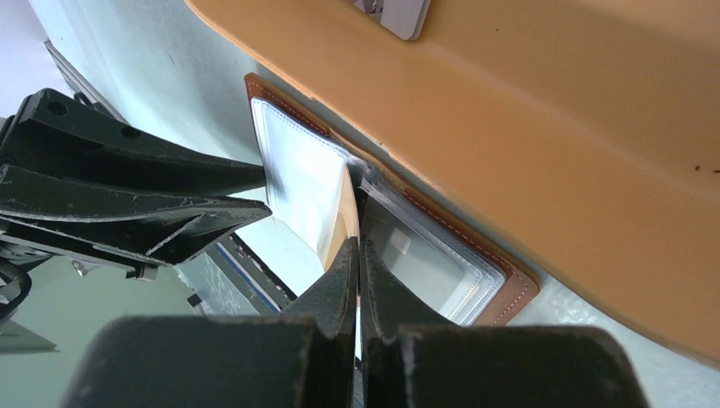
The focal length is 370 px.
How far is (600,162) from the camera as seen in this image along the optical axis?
0.08 meters

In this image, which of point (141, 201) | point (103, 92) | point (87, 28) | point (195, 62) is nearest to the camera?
point (141, 201)

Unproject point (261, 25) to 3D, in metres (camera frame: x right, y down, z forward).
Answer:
(-0.029, -0.050, 0.102)

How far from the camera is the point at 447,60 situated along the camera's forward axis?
10.0 cm

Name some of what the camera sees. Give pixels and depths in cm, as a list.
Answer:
- orange tray (552, 153): 8.0 cm

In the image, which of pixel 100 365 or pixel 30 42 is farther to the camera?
pixel 30 42

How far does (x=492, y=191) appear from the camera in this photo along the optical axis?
0.07 metres

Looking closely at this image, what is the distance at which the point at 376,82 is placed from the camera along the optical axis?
0.09 metres

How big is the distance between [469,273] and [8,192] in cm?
20.2

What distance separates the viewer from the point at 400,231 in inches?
6.26

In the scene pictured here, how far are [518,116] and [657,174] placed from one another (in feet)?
0.10

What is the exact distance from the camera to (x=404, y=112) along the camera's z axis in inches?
3.29

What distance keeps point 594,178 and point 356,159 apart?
92mm

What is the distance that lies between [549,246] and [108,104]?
59.9 centimetres

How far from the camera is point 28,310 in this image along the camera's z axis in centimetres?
88.7

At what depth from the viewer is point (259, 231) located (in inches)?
12.24

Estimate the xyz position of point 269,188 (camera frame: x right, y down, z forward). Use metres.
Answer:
(-0.057, -0.010, 0.224)

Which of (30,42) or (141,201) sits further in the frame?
(30,42)
